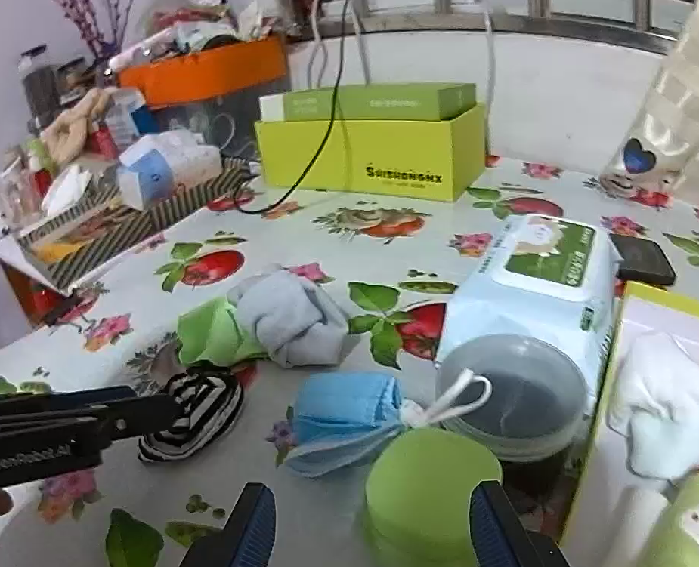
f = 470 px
Give the depth of point [464, 402] relative to the camera. No need to be exact. Don't use digits.
seven inches

the depth at point [641, 394]? No need to be exact. Don't use digits.
eight inches

Point [416, 561] is it farther from camera than point [529, 479]?
no

What's the depth to point [131, 239]? No need to be exact. Don't use digits.
twenty-two inches

